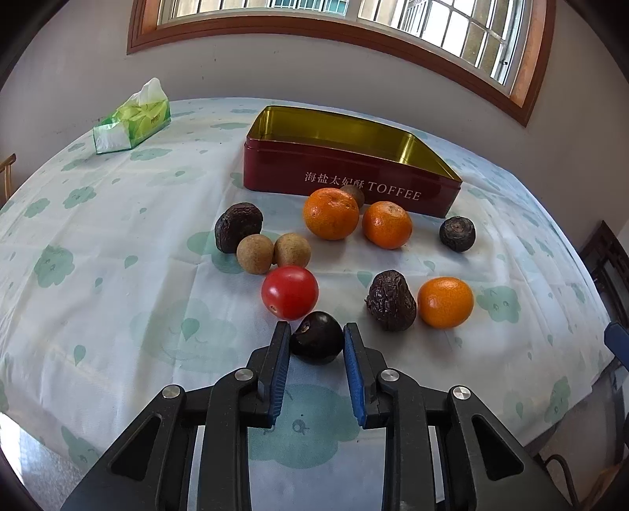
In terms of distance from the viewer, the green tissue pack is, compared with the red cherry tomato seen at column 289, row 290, farther.
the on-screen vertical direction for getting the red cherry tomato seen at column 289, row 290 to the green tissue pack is up
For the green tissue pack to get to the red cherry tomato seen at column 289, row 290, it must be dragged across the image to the right.
